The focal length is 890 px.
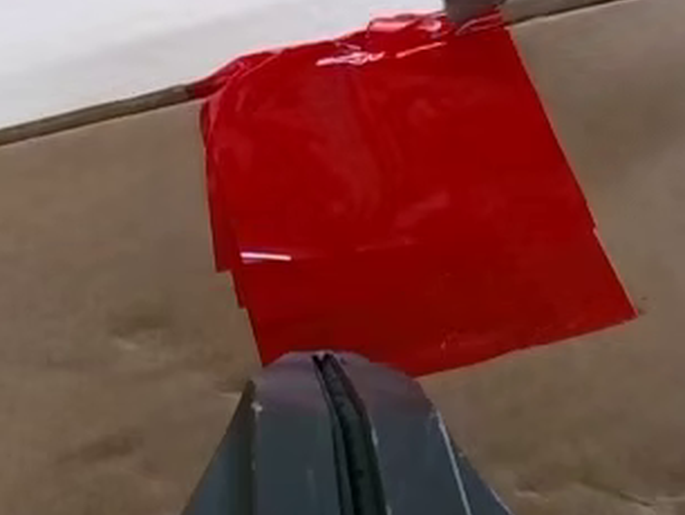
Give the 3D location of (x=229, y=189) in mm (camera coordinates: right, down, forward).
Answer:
(-17, -10, 129)

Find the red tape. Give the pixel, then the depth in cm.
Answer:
(408, 193), 12.9 cm

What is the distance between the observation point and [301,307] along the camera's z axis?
11.9 centimetres

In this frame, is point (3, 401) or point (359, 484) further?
point (3, 401)

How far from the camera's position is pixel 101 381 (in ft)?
0.367

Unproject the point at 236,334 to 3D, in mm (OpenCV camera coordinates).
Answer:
(-14, 10, 116)

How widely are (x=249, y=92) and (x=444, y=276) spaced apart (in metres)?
0.043

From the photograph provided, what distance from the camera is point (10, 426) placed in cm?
10.8

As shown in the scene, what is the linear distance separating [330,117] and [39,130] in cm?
4.5

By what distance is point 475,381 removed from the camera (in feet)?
0.370

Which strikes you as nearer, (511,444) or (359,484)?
(359,484)

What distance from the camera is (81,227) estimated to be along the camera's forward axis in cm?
12.5

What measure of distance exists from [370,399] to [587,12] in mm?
95

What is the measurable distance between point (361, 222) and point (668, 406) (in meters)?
0.047

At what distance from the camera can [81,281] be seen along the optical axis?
12.0 centimetres

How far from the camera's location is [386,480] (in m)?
0.066

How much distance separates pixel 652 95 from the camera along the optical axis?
13.8 cm
